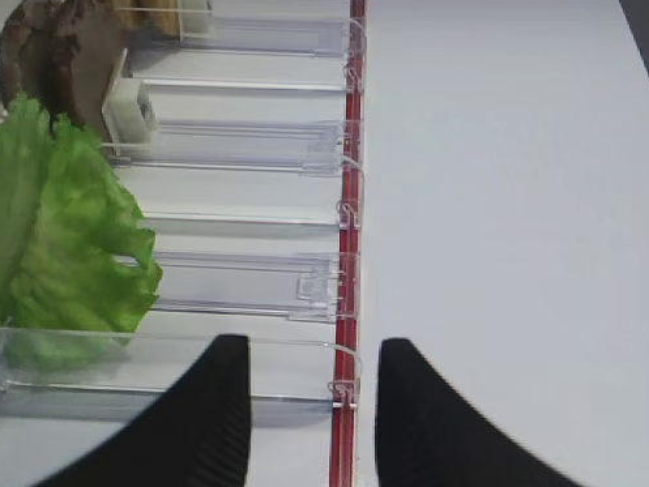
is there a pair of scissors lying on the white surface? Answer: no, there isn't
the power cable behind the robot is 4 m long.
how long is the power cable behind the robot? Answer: the power cable is 4 m long.
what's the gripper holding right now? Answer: nothing, it looks empty
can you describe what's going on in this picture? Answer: two dark gripper fingers reach in from the bottom over a pale surface split by a thin red strip. to the left of the strip are clear plastic rails or dividers, with leafy green stuff and some brown items along the left edge. the right side is mostly bare and white.
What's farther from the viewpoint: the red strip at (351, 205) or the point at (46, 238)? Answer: red strip
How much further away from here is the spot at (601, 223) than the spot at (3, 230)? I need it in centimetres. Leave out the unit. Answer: 10
